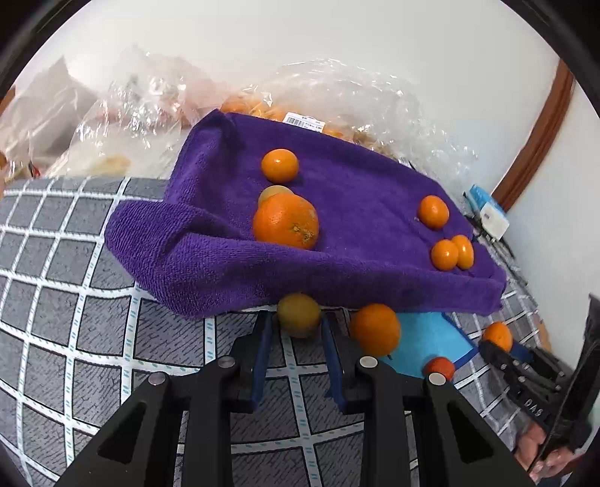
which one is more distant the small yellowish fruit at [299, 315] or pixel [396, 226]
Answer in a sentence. The more distant is pixel [396, 226].
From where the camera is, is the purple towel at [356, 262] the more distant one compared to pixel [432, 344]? no
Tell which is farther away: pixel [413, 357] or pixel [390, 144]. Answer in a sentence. Pixel [390, 144] is farther.
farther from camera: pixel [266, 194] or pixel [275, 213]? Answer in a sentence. Pixel [266, 194] is deeper.
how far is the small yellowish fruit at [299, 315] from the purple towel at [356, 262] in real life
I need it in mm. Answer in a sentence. The distance is about 42 millimetres.
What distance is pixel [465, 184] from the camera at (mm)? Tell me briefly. 478 millimetres or so.
